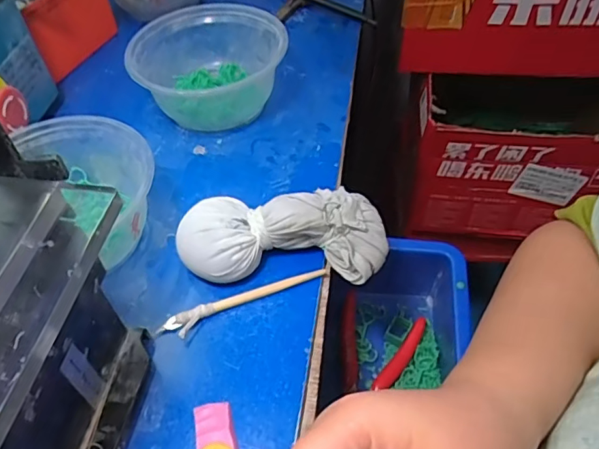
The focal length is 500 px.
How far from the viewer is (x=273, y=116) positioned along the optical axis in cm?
45.9

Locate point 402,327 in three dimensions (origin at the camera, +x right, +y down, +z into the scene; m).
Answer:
(0.095, 0.095, 0.461)

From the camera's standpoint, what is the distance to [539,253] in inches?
12.88

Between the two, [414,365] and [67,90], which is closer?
[414,365]

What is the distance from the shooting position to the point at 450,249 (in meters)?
0.432

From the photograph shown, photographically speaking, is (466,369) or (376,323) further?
(376,323)

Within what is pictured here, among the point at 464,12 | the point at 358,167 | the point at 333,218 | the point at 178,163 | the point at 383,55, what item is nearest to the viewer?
the point at 333,218

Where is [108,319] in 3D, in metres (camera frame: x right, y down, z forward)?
(-0.110, 0.055, 0.281)

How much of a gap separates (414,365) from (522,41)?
397 mm

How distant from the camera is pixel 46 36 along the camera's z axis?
0.474 m

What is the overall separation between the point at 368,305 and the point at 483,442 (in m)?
0.293

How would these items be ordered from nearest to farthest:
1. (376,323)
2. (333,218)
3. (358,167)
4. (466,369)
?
1. (466,369)
2. (333,218)
3. (376,323)
4. (358,167)

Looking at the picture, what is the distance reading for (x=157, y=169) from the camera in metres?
0.418

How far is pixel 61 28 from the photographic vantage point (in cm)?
48.0

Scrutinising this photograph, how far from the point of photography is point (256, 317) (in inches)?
12.80

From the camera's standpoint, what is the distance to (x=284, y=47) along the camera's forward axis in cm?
42.5

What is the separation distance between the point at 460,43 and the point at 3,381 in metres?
0.600

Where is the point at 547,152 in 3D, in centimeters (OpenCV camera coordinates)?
(27.9, -8.0, 58.1)

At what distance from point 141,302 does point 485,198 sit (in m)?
0.478

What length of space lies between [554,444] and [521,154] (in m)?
0.438

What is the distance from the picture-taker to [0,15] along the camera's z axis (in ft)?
1.268

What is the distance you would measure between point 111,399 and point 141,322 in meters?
0.059

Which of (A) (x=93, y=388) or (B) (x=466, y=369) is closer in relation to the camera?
(B) (x=466, y=369)
